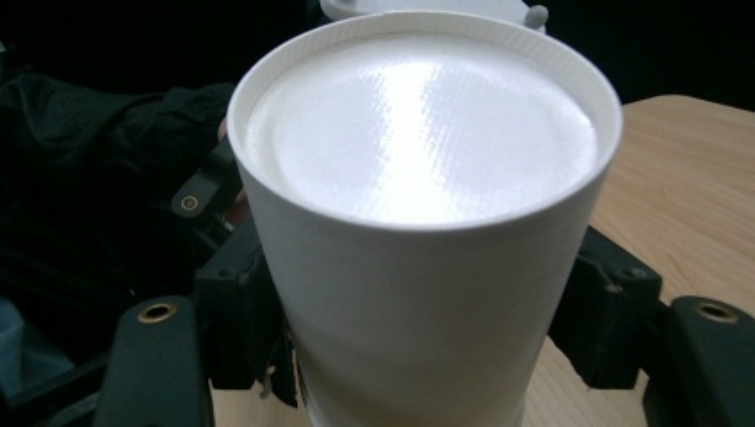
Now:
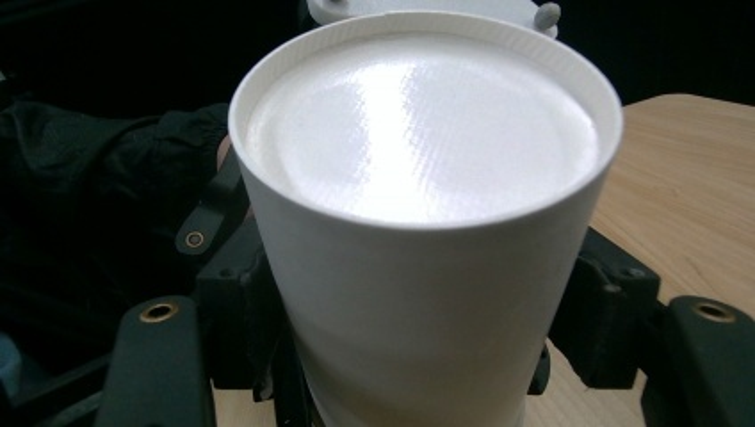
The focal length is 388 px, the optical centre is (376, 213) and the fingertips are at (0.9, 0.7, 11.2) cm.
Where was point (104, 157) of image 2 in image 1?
[108, 131]
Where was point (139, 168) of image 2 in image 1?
[143, 142]
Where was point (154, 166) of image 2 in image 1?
[157, 140]
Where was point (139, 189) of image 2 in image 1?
[142, 163]
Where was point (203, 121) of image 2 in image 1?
[207, 99]
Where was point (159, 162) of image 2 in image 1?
[162, 137]
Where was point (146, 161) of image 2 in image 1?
[150, 135]
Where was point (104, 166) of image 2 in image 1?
[108, 140]
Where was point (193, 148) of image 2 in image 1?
[195, 123]
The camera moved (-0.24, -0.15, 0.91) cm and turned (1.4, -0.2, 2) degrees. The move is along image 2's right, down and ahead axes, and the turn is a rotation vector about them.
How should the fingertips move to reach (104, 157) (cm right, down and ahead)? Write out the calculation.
Same point in image 1: (108, 131)
Lens distortion: small
With the camera's turn undone = (108, 131) rotated by (-1.4, 0.2, -2) degrees = (109, 150)
Parallax in y = 150 - 157 = -7 px, too small to triangulate
Estimated depth ~ 27.6 cm
Right of the camera ~ -19.6 cm
Down from the camera ~ -4.0 cm
Offset = (right, down, depth) - fingertips = (-19.6, -4.0, 27.6) - (0.9, 0.7, 11.2) = (-20.5, -4.7, 16.4) cm
Between the fingers? no
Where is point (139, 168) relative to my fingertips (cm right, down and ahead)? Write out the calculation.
Same point in image 1: (143, 142)
Lens distortion: small
With the camera's turn undone = (143, 142) rotated by (-1.4, 0.2, -2) degrees = (144, 160)
Parallax in y = 160 - 168 = -8 px, too small to triangulate
Estimated depth ~ 27.3 cm
Right of the camera = (x - centre x) * depth / focal length = (139 - 376) * 27.3 / 388 = -16.7 cm
Down from the camera = (y - centre y) * depth / focal length = (168 - 213) * 27.3 / 388 = -3.2 cm
Offset = (right, down, depth) - fingertips = (-16.7, -3.2, 27.3) - (0.9, 0.7, 11.2) = (-17.6, -3.9, 16.1) cm
Between the fingers? no
